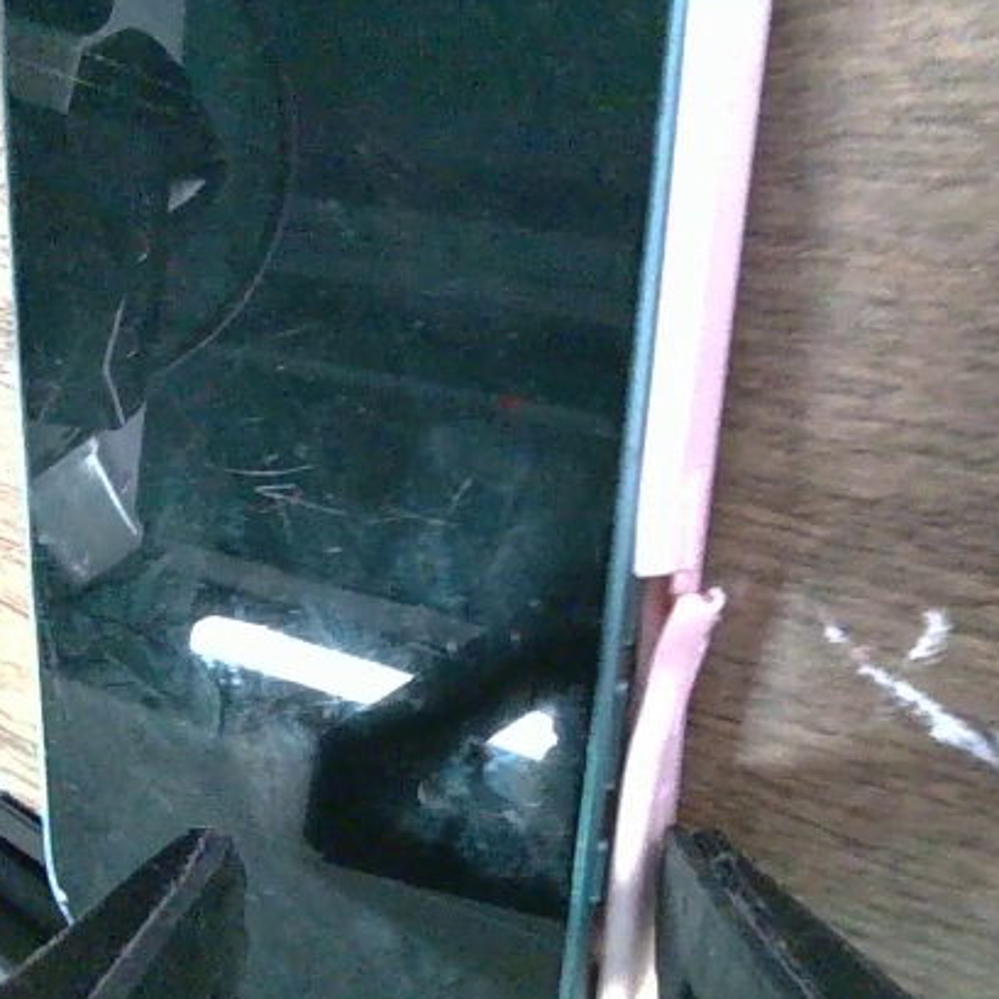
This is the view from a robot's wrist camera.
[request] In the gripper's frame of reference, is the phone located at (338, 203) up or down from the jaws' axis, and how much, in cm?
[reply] It's 6.3 centimeters up.
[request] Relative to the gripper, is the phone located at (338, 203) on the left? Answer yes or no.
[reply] Yes
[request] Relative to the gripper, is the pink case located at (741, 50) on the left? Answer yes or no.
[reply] No
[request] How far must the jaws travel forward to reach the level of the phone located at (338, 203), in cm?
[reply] 1.5 centimeters in the pointing direction.
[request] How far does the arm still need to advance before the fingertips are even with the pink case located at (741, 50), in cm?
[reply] It's 0.6 centimeters.
